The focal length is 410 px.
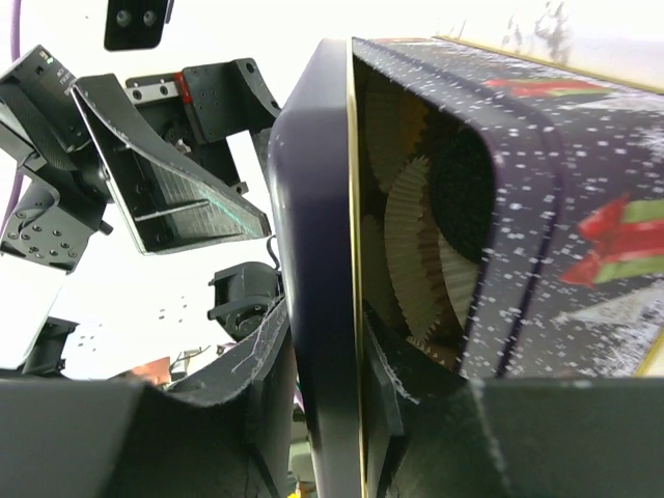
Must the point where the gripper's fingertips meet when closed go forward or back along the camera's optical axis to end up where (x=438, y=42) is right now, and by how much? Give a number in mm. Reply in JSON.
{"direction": "forward", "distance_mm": 36}

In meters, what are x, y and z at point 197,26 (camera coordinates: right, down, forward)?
(-0.200, -0.337, 0.605)

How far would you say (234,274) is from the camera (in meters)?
0.472

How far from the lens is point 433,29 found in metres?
0.205

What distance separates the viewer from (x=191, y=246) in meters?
0.232

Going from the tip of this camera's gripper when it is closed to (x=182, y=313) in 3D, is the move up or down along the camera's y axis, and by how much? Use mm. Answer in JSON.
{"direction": "down", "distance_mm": 52}

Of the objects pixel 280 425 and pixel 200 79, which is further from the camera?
pixel 200 79

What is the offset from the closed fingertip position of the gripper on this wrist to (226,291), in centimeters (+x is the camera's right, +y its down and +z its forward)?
(-11.6, 2.6, 31.4)

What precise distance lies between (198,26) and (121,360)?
48.7 centimetres

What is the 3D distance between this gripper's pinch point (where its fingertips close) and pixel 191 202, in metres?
0.116

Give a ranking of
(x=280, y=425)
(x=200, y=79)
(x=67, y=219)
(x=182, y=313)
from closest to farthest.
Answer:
1. (x=280, y=425)
2. (x=200, y=79)
3. (x=67, y=219)
4. (x=182, y=313)

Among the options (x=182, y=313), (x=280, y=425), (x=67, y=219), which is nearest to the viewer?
(x=280, y=425)

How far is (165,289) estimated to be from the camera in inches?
31.06

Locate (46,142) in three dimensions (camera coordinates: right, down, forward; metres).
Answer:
(-0.198, -0.075, 0.279)

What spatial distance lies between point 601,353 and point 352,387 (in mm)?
62

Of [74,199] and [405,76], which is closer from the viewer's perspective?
[405,76]

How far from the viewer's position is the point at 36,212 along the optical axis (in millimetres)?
314

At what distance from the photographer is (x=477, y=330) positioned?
0.286 feet

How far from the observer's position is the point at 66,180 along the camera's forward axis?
1.041ft

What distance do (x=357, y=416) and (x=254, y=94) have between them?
0.248 meters

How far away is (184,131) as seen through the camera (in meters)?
0.280

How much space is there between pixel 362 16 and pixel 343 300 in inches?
12.18

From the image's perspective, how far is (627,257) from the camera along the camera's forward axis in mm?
82

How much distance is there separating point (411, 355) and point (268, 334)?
37 millimetres

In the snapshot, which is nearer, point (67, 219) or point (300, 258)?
point (300, 258)

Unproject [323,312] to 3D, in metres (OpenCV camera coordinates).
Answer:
(-0.002, 0.014, 0.089)

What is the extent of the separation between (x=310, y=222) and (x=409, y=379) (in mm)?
35
